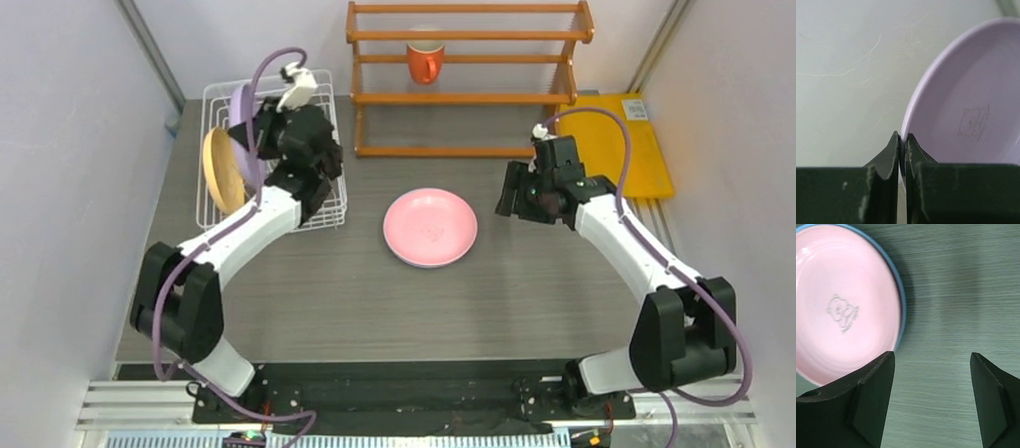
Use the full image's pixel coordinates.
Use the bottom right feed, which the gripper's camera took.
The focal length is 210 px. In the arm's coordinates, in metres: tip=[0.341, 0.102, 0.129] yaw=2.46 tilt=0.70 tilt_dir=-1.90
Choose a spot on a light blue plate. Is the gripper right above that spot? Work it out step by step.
Light blue plate: pixel (902, 302)
Where the gripper would land: (959, 324)
Offset right in the picture ≈ -0.058 m
Offset up in the picture ≈ 0.028 m
Picture right, in the arm's axes = (cos(yaw), sin(yaw)) = (cos(2.46), sin(2.46)) = (-0.777, 0.630)
Picture up, in the arm's axes = (-sin(yaw), cos(yaw)) = (-0.630, -0.777)
Move = offset right × picture right + offset up × picture up = -0.058 × (-0.777, 0.630) + 0.028 × (-0.630, -0.777) = (0.027, -0.058) m
Target = tip + move = (0.341, 0.102) + (0.027, -0.058) = (0.368, 0.044) m
Length of the move = √(0.027² + (-0.058)²) = 0.064 m
Lined up (within 0.02 m)? 0.064 ≥ 0.02, so no
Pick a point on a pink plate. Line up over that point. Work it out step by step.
Pink plate: pixel (831, 302)
Where the gripper would land: (959, 324)
Offset right in the picture ≈ -0.165 m
Offset up in the picture ≈ 0.024 m
Picture right, in the arm's axes = (cos(yaw), sin(yaw)) = (cos(2.46), sin(2.46)) = (-0.777, 0.630)
Picture up, in the arm's axes = (-sin(yaw), cos(yaw)) = (-0.630, -0.777)
Move = offset right × picture right + offset up × picture up = -0.165 × (-0.777, 0.630) + 0.024 × (-0.630, -0.777) = (0.113, -0.123) m
Target = tip + move = (0.341, 0.102) + (0.113, -0.123) = (0.454, -0.021) m
Length of the move = √(0.113² + (-0.123)²) = 0.167 m
Lined up before moving (within 0.02 m)? 0.167 ≥ 0.02, so no
